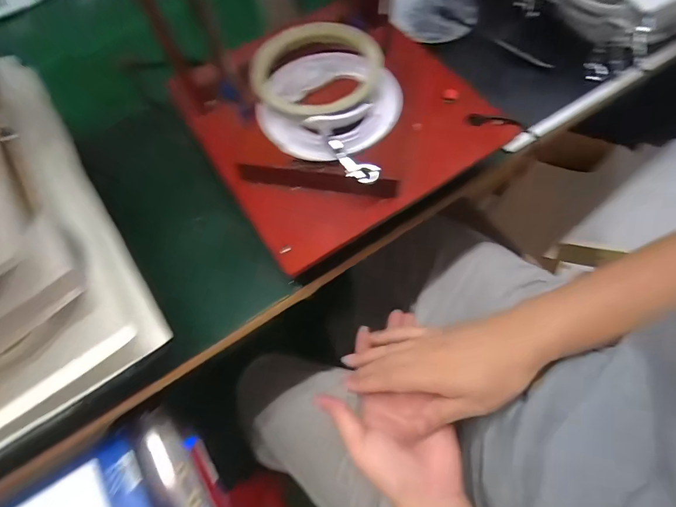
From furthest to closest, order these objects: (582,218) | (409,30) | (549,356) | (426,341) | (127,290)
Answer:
1. (582,218)
2. (409,30)
3. (426,341)
4. (549,356)
5. (127,290)

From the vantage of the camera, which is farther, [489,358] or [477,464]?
[477,464]

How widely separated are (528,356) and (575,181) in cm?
86.7

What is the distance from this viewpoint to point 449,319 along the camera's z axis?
53.0 cm

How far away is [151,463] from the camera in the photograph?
352 millimetres

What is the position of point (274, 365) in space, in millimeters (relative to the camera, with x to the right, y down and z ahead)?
(-112, 198, 657)

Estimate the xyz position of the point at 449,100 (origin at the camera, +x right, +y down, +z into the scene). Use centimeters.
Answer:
(12.1, -16.7, 40.3)

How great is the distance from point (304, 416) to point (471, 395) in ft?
0.913

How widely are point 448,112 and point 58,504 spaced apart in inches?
20.71

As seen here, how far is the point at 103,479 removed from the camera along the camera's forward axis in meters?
0.336

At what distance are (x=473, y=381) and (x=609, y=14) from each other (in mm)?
456

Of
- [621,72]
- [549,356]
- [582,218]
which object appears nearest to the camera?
[549,356]

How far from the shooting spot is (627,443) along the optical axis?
271mm

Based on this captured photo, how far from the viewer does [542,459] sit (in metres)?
0.312

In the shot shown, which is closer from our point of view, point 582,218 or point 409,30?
point 409,30

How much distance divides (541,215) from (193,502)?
3.477ft

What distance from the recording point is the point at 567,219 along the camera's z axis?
1.067m

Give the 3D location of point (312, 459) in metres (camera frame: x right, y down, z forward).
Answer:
(-0.035, 0.286, 0.515)

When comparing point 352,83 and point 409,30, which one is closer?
point 352,83

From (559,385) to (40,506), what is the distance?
0.468 meters

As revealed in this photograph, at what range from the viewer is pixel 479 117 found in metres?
0.389

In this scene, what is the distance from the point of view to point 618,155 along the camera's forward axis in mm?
942

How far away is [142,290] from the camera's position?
30.6cm
